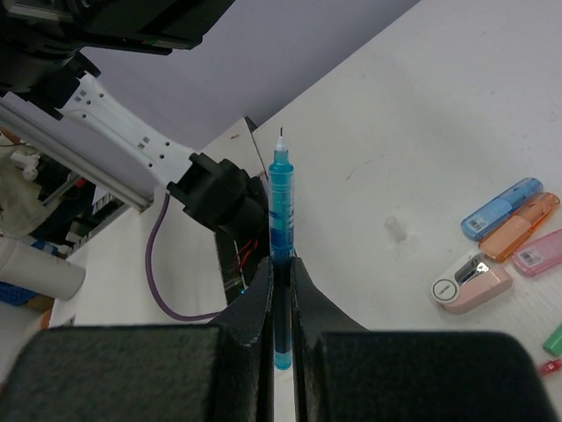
> Range to pixel (108, 199)? Tell me briefly.
The z-distance from the camera to pixel (108, 199) is 1063 mm.
> Camera distance of pixel (18, 71)? Tell me briefly.
Pixel (18, 71) sits 193 mm from the camera.
> What's the depth of pixel (234, 183) in this frame? Tell me briefly.
The image puts pixel (234, 183) at a depth of 450 mm.
> Compare the depth of pixel (37, 169) and pixel (12, 312); which is closer to the camera? Answer in a sentence.
Between pixel (12, 312) and pixel (37, 169), the nearer to the camera turns out to be pixel (37, 169).
> Out of pixel (341, 223) and pixel (305, 331), which is closer in? Answer in a sentence.
Checking pixel (341, 223) against pixel (305, 331), the one with less depth is pixel (305, 331).
